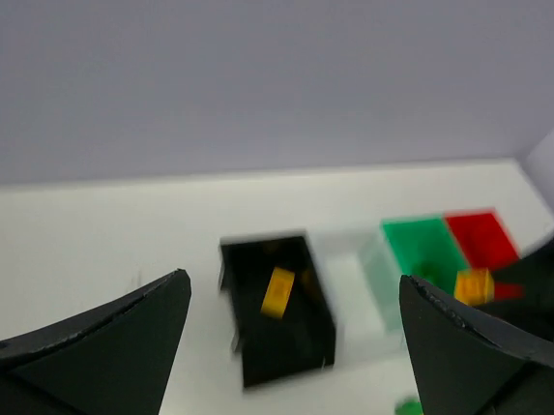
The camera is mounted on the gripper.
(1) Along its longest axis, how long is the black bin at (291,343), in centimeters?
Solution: 17.9 cm
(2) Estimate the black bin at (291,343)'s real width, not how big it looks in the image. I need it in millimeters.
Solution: 119 mm
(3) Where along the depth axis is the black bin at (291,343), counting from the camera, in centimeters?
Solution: 50.5 cm
